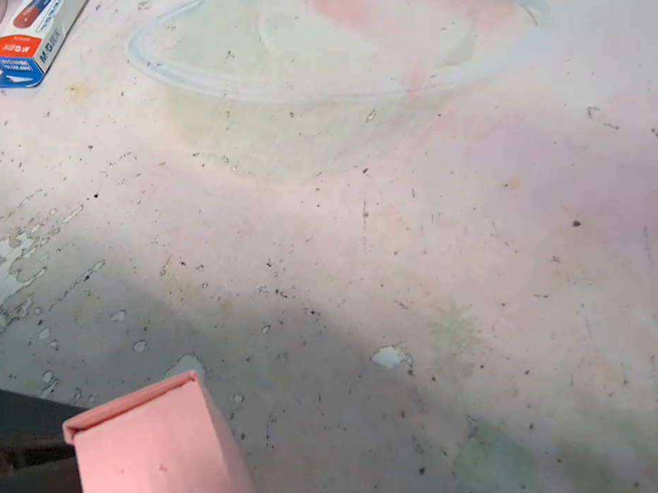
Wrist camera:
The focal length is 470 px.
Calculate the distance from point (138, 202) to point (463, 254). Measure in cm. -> Approximately 18.9 cm
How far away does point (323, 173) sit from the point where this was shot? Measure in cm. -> Approximately 28.4 cm
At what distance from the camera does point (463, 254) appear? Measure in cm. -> Approximately 25.4 cm
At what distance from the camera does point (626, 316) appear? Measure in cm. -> Approximately 23.6 cm
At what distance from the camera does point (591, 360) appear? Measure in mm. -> Approximately 227 mm
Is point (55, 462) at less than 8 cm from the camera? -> No
